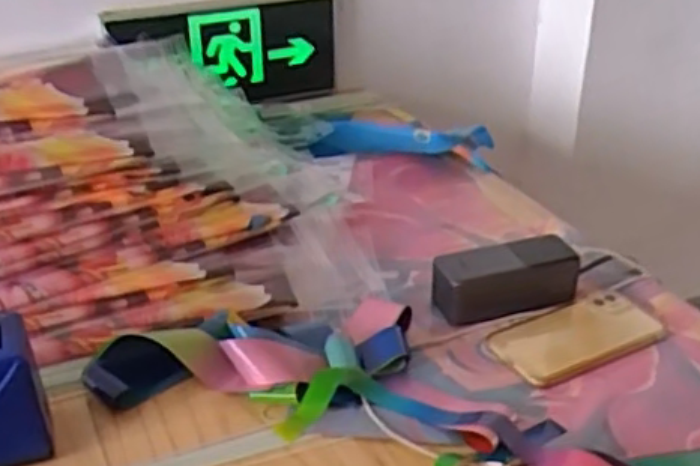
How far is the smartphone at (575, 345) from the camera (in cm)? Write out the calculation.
Opposite edges: (505, 365), (647, 311)
Physical size parallel to the image plane ≈ 13.6 cm
Size in pixels = sqrt((647 - 505)^2 + (365 - 311)^2) = 152 px
Focal length ≈ 860 px
Depth = focal length * physical size / size in pixels = 860 * 13.6 / 152 = 76.9 cm
